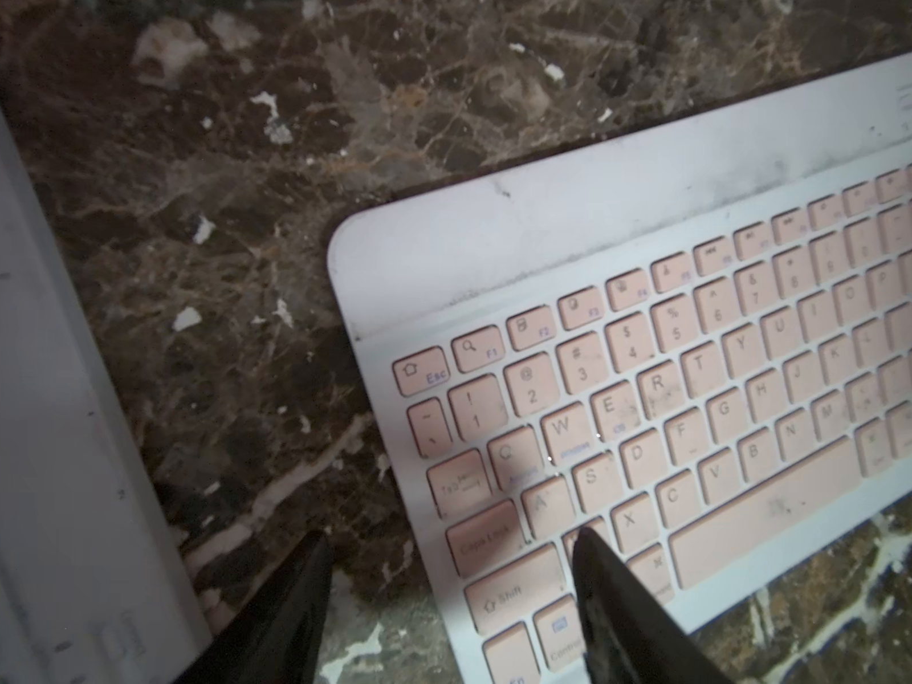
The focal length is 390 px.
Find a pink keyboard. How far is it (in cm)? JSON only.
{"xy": [691, 400], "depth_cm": 12.8}
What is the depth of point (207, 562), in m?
0.096
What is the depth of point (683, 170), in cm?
12.3
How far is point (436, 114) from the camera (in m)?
0.105
